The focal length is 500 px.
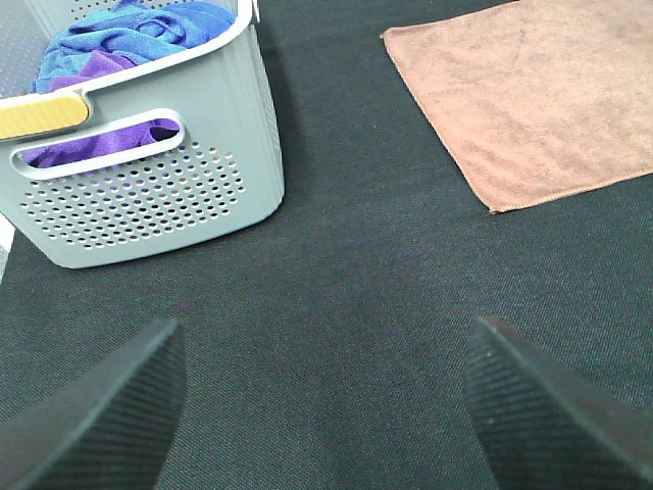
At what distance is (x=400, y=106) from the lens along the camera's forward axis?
1.860 feet

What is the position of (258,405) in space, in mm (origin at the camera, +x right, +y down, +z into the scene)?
(-48, 133, 368)

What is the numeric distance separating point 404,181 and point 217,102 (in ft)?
0.69

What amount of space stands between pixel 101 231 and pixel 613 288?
41.5 cm

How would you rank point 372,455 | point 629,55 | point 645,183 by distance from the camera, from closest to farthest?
point 372,455 → point 645,183 → point 629,55

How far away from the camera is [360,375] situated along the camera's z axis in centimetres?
37.2

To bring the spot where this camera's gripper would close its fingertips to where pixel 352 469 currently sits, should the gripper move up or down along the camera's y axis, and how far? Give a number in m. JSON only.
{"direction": "down", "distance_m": 0.130}

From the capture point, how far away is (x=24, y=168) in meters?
0.37

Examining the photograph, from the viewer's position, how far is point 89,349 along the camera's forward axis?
0.42 metres

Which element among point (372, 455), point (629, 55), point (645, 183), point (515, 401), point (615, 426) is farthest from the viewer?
point (629, 55)

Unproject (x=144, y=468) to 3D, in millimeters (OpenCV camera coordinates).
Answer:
(-34, 46, 96)

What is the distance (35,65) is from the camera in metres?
0.57

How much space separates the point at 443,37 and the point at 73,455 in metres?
0.66

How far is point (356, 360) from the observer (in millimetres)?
380

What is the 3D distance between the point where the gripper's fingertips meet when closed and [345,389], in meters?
0.26

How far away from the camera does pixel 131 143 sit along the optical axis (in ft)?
1.36

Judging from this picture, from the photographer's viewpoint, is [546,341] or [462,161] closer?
[546,341]

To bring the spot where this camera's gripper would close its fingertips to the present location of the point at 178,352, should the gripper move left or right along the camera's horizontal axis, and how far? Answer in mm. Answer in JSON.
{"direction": "left", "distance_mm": 33}

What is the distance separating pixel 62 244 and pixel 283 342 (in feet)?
0.69

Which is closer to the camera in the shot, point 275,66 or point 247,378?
point 247,378

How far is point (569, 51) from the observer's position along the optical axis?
59.0 cm

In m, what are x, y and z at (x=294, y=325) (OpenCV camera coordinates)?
(-0.024, 0.083, 0.406)

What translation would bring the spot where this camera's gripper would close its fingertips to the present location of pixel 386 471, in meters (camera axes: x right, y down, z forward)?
(0.040, 0.129, 0.208)

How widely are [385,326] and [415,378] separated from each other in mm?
47

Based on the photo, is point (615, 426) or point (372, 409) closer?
point (615, 426)

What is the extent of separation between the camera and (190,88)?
342 mm

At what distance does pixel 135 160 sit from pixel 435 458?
0.30 m
